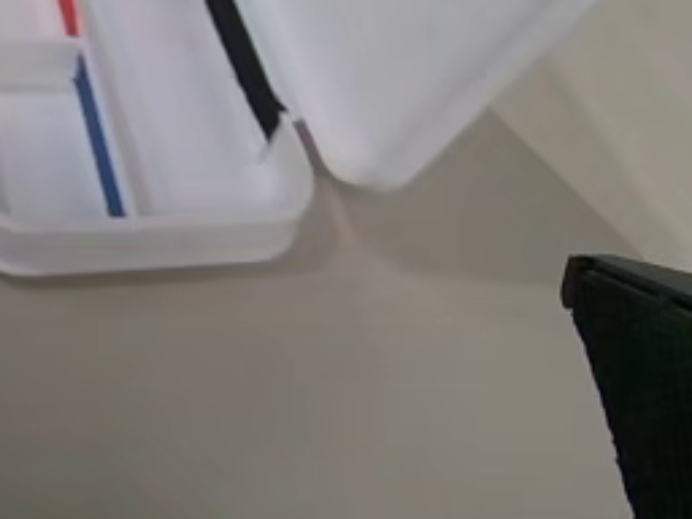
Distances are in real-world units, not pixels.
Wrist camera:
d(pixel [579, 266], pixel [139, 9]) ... 23.0 centimetres.
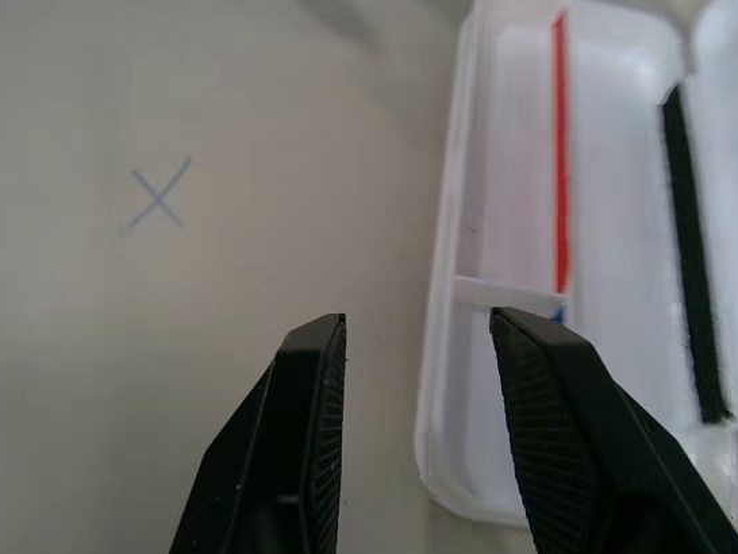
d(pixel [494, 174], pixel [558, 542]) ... 15.5 centimetres.
